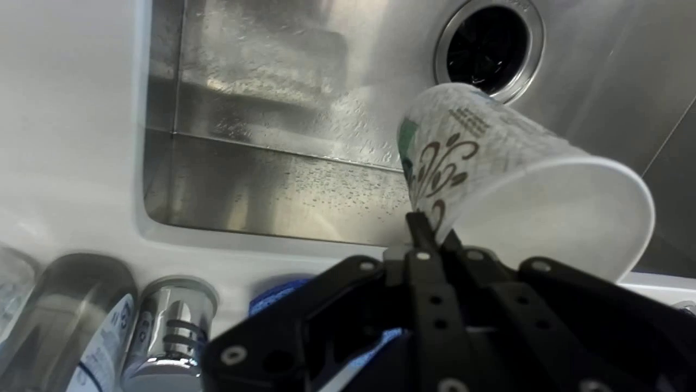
The distance from the camera to the pale patterned paper cup at [478, 142] is 16 centimeters.
Point [497, 291] sits 10 centimeters from the camera.
Depth-wise, of point [603, 277] and point [332, 244], the nearer is point [603, 277].
In this photo, of point [585, 244] and point [199, 66], the one closer to the camera is point [585, 244].
For point [610, 116] versus point [236, 312], closer to the camera is point [236, 312].
